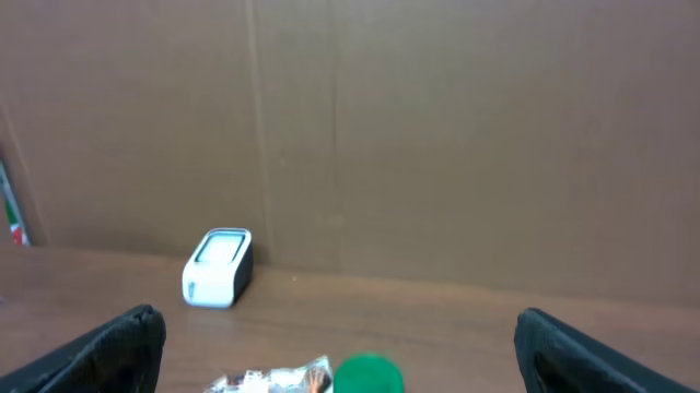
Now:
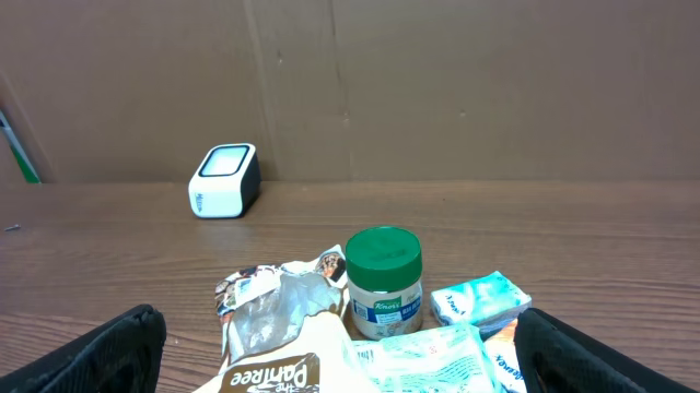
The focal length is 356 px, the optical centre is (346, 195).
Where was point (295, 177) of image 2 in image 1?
[286, 263]
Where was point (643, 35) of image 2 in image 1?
[603, 173]
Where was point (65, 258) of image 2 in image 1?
[48, 343]
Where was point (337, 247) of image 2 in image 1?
[324, 361]
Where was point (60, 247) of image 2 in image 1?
[45, 329]
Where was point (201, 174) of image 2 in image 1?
[197, 260]
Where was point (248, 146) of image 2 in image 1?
[245, 235]
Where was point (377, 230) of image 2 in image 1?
[363, 358]
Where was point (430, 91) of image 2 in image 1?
[418, 199]
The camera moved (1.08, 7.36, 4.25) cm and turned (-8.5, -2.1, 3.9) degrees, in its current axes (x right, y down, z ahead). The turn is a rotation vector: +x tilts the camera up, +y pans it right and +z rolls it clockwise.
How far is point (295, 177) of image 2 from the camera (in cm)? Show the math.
Match in image 1: (286, 263)
Lens distortion: small
With the camera's turn undone = (286, 263) rotated by (8.5, 2.1, -3.9) degrees = (303, 213)
Shift in y = 213 - 177 = 36 px
Pixels from centre = 213 - 195 = 18 px
Depth = (focal length * move down - pixels from centre * move ahead) / shift = (356 * 7.36 - 18 * 4.25) / 36 = (2620.16 - 76.5) / 36 = 2543.66 / 36 = 70.7 cm
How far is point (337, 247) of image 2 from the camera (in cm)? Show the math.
Match in image 1: (324, 361)
Lens distortion: small
With the camera's turn undone = (324, 361) rotated by (8.5, 2.1, -3.9) degrees = (347, 301)
Shift in y = 301 - 247 = 54 px
Pixels from centre = 301 - 195 = 106 px
Depth = (focal length * move down - pixels from centre * move ahead) / shift = (356 * 7.36 - 106 * 4.25) / 54 = (2620.16 - 450.5) / 54 = 2169.66 / 54 = 40.2 cm
